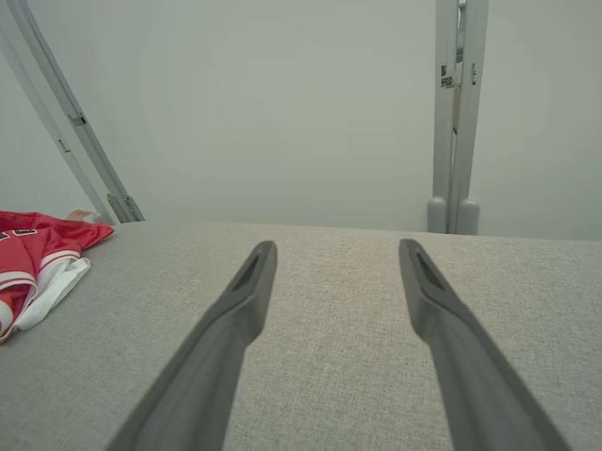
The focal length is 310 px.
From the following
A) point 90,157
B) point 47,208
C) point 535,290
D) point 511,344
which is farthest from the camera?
point 90,157

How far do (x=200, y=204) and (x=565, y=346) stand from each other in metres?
0.92

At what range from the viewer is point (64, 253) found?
0.43 m

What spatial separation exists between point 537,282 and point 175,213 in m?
1.00

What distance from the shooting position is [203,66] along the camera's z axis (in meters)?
0.71

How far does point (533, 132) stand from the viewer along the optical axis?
512 millimetres

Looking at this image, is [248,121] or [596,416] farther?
[248,121]

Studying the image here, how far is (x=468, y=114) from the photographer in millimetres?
545

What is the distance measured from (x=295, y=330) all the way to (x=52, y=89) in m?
1.00

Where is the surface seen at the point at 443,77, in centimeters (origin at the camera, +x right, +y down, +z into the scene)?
(25.6, -26.7, 53.2)

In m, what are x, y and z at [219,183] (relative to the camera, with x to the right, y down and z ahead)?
(-0.228, -0.117, 0.888)

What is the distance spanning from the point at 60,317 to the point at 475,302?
42.7cm

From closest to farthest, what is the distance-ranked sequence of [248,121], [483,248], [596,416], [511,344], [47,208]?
1. [596,416]
2. [511,344]
3. [483,248]
4. [248,121]
5. [47,208]

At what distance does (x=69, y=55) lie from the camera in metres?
0.84

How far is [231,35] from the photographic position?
0.65m

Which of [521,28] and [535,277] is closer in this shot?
[535,277]

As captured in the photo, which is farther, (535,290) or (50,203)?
(50,203)

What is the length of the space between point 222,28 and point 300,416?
2.332 ft

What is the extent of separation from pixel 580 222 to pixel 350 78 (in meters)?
0.53

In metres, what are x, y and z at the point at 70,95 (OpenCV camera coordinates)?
(-0.657, -0.372, 0.910)

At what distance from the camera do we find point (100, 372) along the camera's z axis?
0.902 feet

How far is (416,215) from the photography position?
2.299 ft

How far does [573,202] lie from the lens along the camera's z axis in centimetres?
54.3
